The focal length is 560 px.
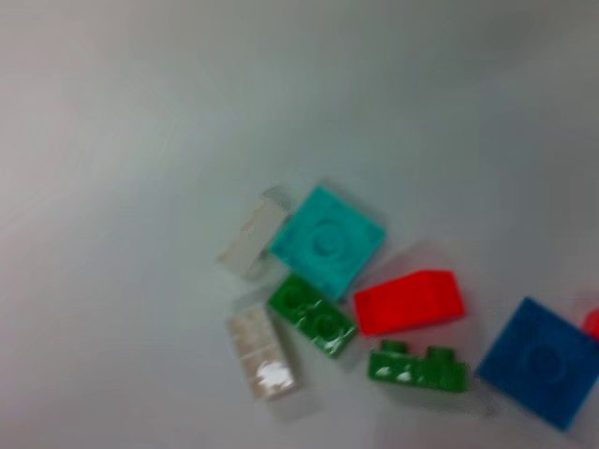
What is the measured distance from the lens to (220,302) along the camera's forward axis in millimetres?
214

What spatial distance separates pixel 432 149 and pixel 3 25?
203 millimetres

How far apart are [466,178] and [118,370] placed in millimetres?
148

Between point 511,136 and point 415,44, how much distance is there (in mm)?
54

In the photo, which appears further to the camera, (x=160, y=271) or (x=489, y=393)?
(x=160, y=271)

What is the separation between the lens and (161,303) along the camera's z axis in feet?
0.715

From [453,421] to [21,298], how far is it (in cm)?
17.0

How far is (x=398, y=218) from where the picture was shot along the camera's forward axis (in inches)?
8.34

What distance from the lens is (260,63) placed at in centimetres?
23.8

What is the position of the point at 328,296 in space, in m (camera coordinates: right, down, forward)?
(0.008, 0.024, 0.200)

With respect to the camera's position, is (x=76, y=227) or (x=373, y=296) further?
(x=76, y=227)

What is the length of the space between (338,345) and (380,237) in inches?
1.61

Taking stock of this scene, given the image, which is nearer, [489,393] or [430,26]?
[489,393]

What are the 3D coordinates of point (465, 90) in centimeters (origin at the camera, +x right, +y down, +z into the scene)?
(6.2, -5.3, 22.0)

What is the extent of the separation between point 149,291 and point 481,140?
0.139m

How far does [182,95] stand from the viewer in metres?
0.239

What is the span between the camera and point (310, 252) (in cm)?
20.3

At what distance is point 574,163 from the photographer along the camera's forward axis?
207 millimetres

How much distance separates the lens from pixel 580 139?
0.684 feet

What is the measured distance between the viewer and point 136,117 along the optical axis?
240 millimetres

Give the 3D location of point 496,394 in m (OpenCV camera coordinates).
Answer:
(0.064, 0.056, 0.191)
